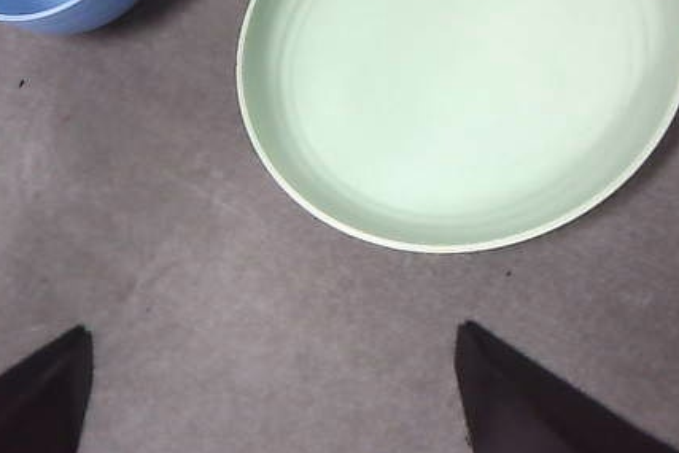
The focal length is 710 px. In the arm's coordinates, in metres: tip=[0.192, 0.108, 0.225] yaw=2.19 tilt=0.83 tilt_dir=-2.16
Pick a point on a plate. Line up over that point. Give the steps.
Plate: pixel (465, 50)
Spot straight below the gripper: (448, 424)
Gap right in the picture ≈ 0.024 m
Gap up in the picture ≈ 0.170 m
Picture right, in the arm's axes = (cos(yaw), sin(yaw)) = (cos(2.19), sin(2.19)) = (-0.580, 0.814)
Picture up, in the arm's axes = (-sin(yaw), cos(yaw)) = (-0.814, -0.580)
Move = gap right × picture right + gap up × picture up = 0.024 × (-0.580, 0.814) + 0.170 × (-0.814, -0.580) = (-0.152, -0.079) m
New position = tip + move = (0.192, 0.108) + (-0.152, -0.079) = (0.040, 0.029) m
Distance to move = √((-0.152)² + (-0.079)²) = 0.171 m
Lined up before the move (within 0.02 m)? 0.171 ≥ 0.02, so no
